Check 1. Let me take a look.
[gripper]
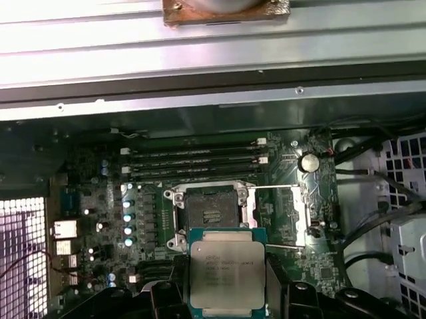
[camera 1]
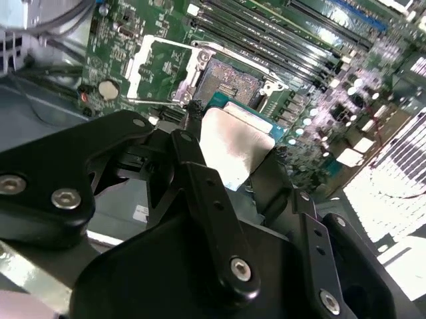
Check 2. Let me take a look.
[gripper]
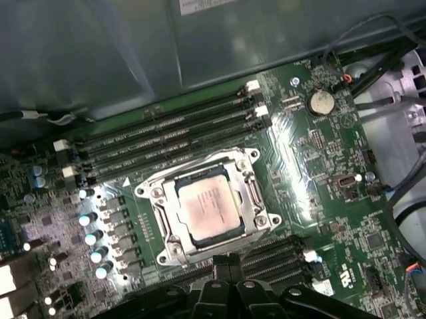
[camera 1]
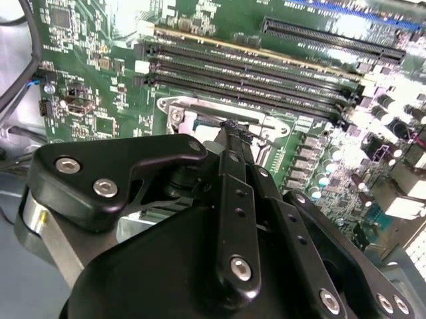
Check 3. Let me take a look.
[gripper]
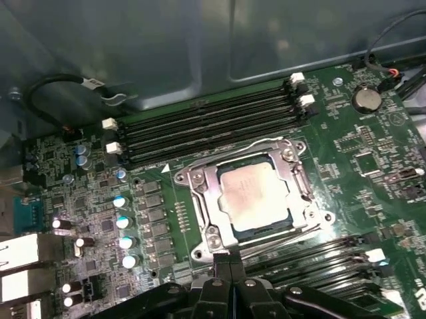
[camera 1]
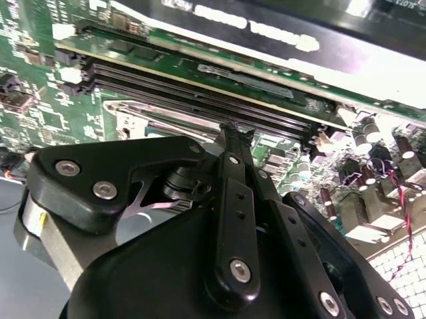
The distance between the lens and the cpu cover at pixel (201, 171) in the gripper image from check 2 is 205 mm.
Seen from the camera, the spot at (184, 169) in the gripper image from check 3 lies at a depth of 197 mm.
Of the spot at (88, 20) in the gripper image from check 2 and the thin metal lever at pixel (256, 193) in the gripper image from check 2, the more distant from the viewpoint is the thin metal lever at pixel (256, 193) in the gripper image from check 2.
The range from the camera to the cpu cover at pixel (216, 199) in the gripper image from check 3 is 185 mm.
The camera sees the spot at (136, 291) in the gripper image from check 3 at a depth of 173 mm.
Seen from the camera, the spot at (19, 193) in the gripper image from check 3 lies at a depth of 185 mm.
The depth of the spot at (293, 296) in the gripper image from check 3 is 103 mm.
